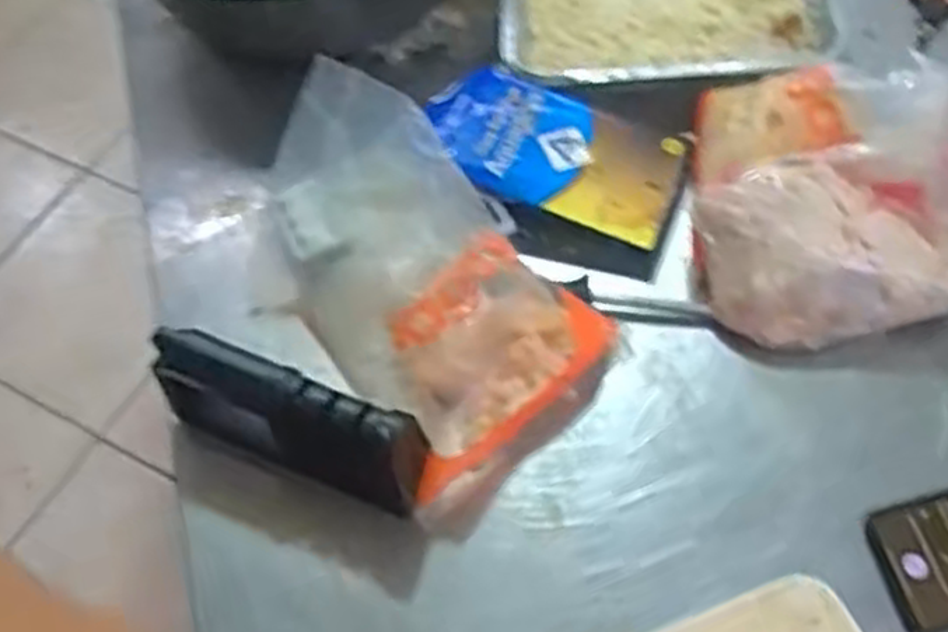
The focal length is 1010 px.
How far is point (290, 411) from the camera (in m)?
0.65
